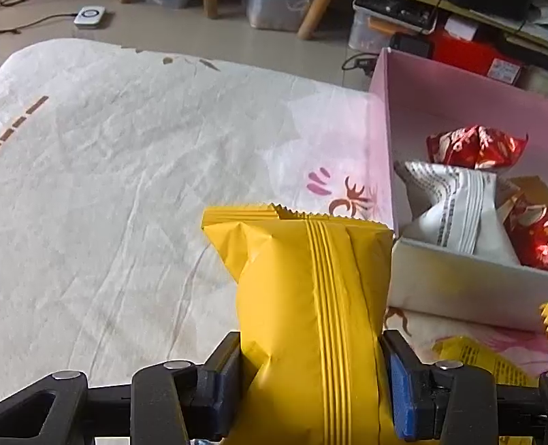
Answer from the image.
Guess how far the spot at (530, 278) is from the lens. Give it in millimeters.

217 mm

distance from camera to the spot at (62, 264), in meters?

0.233 m

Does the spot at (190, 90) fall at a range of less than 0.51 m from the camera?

Yep

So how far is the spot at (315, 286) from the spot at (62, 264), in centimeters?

15.1 cm

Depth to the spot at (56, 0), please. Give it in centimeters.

108.2 cm

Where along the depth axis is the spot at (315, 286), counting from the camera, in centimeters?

13.4 cm

